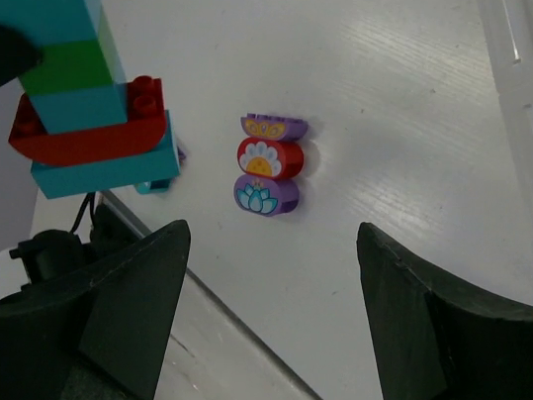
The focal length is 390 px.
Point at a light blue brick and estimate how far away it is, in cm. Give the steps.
Location: (157, 163)
Edges: (43, 193), (172, 144)
Span in the image = sqrt((172 - 43)**2 + (193 - 144)**2) = 138 px
True span ~ 6.4 cm
Distance from the camera = focal length * true span / span in the image = 390 * 6.4 / 138 = 18.1 cm
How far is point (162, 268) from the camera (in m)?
0.12
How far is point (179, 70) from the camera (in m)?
0.50
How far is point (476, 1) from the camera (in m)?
0.30
